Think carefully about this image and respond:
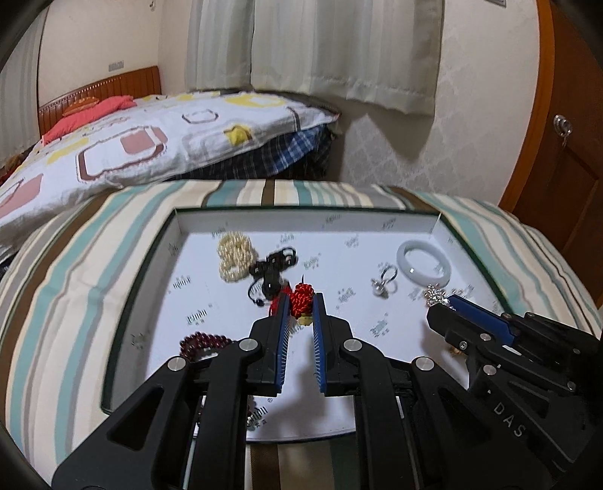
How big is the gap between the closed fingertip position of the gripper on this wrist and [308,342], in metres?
0.051

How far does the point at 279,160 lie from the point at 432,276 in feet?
2.093

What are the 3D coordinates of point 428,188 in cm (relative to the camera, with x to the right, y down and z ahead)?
(47.8, -20.6, 76.5)

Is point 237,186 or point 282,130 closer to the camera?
point 237,186

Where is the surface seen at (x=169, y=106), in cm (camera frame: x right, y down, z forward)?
(-61.7, -63.8, 81.7)

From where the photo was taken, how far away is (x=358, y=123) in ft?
2.669

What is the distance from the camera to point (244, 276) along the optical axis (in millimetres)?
205

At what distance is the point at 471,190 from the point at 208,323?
34.33 inches

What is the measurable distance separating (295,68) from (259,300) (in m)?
0.924

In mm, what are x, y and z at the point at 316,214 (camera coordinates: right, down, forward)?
(16, -31, 250)

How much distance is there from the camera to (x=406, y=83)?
0.538m

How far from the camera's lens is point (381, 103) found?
654 millimetres

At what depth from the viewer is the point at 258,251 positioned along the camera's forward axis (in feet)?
0.761

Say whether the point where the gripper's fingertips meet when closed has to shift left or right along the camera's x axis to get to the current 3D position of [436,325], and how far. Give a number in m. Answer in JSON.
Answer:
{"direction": "right", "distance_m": 0.086}

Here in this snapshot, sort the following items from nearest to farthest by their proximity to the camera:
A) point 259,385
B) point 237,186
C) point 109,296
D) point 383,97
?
point 259,385 → point 109,296 → point 237,186 → point 383,97

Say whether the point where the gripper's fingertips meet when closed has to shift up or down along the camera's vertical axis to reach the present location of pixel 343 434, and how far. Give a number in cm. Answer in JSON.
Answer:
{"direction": "down", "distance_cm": 6.3}

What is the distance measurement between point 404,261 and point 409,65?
65.5 centimetres

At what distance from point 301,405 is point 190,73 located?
175.0 centimetres

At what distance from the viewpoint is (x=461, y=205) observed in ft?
1.336

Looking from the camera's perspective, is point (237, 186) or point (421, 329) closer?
point (421, 329)

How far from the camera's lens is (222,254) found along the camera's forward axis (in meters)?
0.210

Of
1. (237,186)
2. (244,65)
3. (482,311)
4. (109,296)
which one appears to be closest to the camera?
(482,311)

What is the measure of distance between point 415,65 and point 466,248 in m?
0.626

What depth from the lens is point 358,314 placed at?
184 mm

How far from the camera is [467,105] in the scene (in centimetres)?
51.3

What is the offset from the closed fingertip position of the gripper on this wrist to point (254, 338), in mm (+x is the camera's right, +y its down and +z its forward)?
(-18, 3, -45)

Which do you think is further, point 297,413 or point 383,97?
point 383,97
